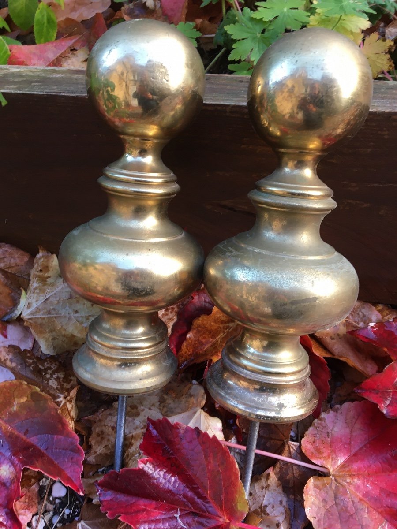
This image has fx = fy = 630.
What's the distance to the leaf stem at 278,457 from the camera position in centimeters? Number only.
42.9

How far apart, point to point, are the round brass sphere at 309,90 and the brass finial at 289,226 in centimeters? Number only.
7.4

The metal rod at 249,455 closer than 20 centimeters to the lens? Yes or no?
no

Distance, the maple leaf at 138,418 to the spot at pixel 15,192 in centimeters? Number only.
19.7

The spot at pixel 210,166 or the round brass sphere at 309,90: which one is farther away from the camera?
spot at pixel 210,166

